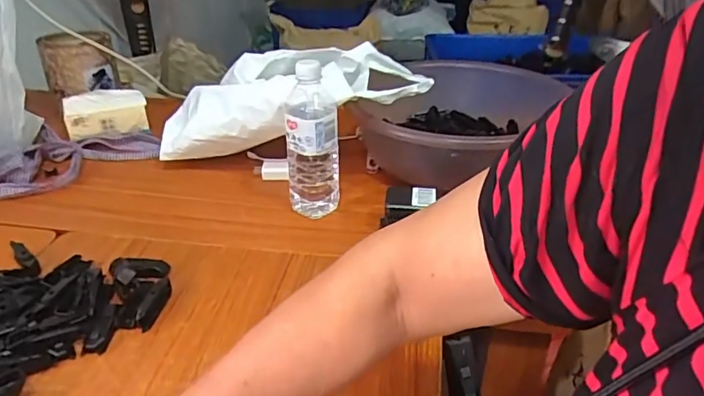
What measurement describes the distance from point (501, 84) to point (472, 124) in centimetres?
9.4

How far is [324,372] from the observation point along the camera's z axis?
1.113ft

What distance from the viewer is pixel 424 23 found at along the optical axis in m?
2.036

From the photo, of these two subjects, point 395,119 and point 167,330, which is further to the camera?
point 395,119

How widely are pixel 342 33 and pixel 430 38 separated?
21.65 inches

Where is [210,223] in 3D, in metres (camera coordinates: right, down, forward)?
(-0.193, 0.035, 0.708)

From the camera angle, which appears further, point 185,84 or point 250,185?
point 185,84

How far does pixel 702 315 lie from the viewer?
0.196m

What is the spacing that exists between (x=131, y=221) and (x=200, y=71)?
2.413 ft

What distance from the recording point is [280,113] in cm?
72.1

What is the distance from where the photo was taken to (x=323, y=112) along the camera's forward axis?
675 millimetres

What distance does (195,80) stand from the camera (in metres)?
1.370

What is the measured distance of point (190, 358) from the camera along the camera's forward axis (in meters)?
0.510

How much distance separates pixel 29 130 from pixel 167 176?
264 millimetres

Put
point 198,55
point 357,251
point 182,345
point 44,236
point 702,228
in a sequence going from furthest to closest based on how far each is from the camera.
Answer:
point 198,55 > point 44,236 > point 182,345 > point 357,251 > point 702,228

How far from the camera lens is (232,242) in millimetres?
665

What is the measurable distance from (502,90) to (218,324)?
66.1 centimetres

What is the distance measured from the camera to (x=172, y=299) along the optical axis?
57.2 centimetres

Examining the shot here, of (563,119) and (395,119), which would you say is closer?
(563,119)

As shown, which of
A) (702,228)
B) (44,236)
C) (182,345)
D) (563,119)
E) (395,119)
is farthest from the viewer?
(395,119)

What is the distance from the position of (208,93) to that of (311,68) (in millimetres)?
208

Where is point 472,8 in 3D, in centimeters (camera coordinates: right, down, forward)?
(54.2, -85.4, 233.6)

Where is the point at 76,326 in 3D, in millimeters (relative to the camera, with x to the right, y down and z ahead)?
(-273, 127, 514)
